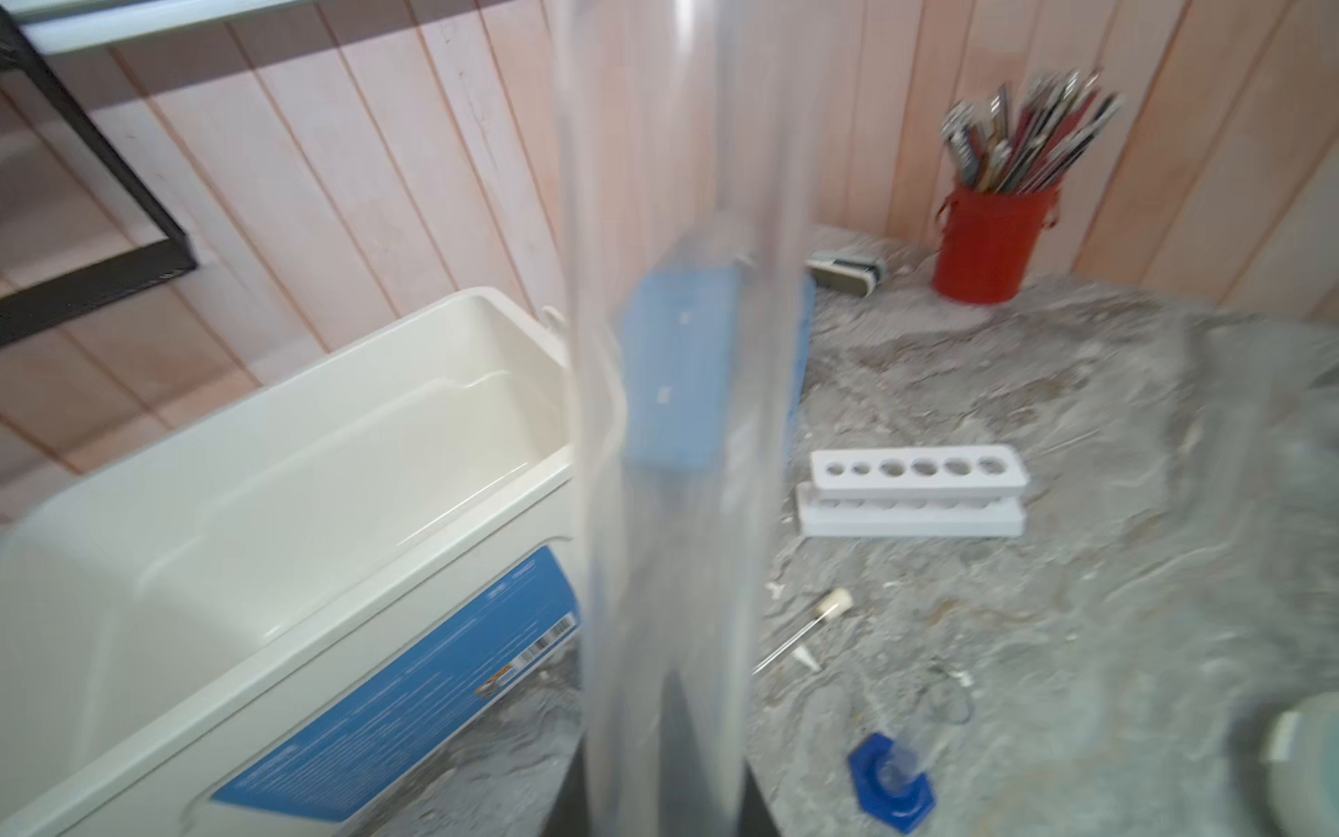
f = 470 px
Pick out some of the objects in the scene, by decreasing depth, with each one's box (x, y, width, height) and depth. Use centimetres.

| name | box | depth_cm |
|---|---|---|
| red bucket | [933, 186, 126, 119] | 49.2 |
| white plastic bin | [0, 289, 576, 548] | 38.5 |
| blue plastic object | [211, 547, 367, 275] | 25.4 |
| blue hexagonal base | [849, 733, 87, 101] | 25.1 |

